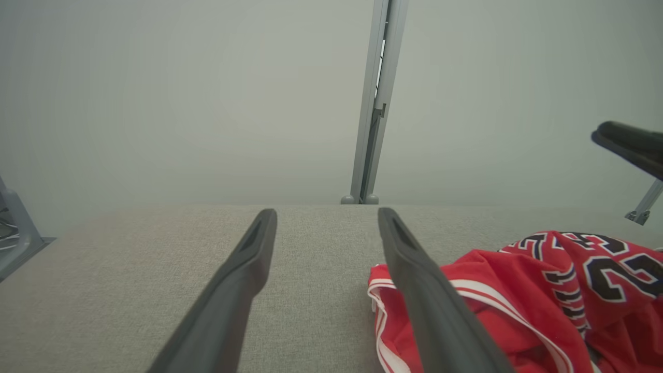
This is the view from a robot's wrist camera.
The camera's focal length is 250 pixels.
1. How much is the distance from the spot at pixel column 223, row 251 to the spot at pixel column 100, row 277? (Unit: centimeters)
Around 12.9cm, point to point.
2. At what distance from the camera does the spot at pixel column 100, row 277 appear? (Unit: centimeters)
The spot at pixel column 100, row 277 sits about 26.8cm away.
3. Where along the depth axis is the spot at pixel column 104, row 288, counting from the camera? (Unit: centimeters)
Estimated at 25.4cm.
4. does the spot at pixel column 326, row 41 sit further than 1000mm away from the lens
No.
